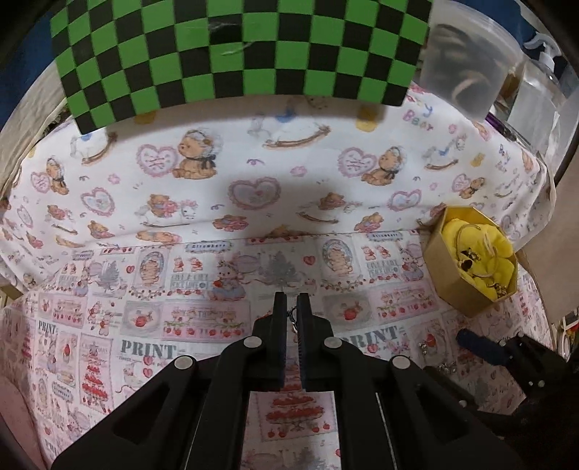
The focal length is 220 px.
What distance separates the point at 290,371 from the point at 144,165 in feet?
0.557

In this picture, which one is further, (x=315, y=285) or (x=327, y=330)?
(x=315, y=285)

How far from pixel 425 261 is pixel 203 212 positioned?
8.53 inches

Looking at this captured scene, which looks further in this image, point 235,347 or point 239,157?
point 239,157

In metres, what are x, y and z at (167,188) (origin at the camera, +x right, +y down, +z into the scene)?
(-0.083, -0.036, 0.133)

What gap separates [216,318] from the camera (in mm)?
156

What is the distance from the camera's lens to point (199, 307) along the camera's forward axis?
159 millimetres

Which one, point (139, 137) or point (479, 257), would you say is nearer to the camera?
point (139, 137)

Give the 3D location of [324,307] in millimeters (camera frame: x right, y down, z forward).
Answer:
(29, 52, 169)

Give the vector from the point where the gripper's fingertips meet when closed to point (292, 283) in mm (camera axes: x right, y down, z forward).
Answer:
(3, 0, 48)

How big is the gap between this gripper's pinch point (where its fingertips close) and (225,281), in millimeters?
69

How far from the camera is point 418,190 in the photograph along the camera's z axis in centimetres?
17.0

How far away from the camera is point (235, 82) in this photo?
0.239 ft

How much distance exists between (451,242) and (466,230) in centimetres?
3.5

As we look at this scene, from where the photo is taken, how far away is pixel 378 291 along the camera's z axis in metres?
0.178

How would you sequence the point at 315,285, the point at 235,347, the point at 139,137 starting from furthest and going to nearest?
the point at 315,285 → the point at 139,137 → the point at 235,347

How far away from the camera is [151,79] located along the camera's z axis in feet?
0.199

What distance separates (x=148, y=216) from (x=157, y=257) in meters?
0.049

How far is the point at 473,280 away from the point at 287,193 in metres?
0.196

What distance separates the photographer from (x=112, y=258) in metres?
0.178

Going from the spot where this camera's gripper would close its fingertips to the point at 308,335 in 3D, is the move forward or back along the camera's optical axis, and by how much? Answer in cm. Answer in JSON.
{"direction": "back", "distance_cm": 4.6}

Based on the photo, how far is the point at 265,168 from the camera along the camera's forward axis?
0.445 ft

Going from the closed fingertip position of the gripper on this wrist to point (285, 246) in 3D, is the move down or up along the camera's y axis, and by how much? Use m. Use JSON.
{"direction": "up", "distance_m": 0.030}

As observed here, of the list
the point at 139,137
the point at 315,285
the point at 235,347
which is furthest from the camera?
the point at 315,285

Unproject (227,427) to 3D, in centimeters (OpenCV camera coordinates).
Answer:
(-1.5, 4.7, 4.0)

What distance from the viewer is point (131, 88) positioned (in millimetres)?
60
